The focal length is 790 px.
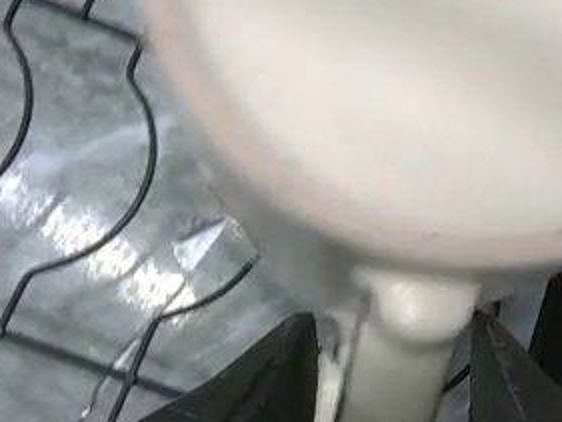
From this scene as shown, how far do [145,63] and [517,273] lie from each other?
17.4cm

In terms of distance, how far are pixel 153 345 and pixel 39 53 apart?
0.319 ft

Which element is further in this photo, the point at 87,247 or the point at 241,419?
the point at 87,247

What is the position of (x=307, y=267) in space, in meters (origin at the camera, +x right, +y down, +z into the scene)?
(0.005, 0.010, 0.137)

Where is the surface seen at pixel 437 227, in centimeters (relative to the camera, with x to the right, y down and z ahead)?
(2.3, 0.2, 11.3)

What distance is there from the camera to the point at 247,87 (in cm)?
11.8

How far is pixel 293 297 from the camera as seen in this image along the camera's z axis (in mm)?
242

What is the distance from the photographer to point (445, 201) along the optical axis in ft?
0.373

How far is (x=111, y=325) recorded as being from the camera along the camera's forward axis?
241 mm

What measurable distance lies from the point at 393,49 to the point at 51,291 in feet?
0.512

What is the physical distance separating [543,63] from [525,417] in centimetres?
5.7

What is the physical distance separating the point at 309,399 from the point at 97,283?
4.74 inches

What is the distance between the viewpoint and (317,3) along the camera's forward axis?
0.121 meters

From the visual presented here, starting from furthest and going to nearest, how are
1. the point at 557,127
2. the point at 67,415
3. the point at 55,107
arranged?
the point at 55,107 > the point at 67,415 > the point at 557,127

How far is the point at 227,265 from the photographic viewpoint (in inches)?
9.67

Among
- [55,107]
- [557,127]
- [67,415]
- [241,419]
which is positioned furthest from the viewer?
[55,107]

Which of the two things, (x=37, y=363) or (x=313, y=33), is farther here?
(x=37, y=363)

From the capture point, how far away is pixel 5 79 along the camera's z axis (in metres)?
0.257

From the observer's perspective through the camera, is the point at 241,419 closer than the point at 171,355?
Yes

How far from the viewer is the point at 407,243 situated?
0.112 m

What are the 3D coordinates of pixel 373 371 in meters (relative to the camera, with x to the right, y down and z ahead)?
(0.015, 0.026, 0.124)

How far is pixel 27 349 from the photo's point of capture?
238 mm

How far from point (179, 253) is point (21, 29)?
0.281 feet
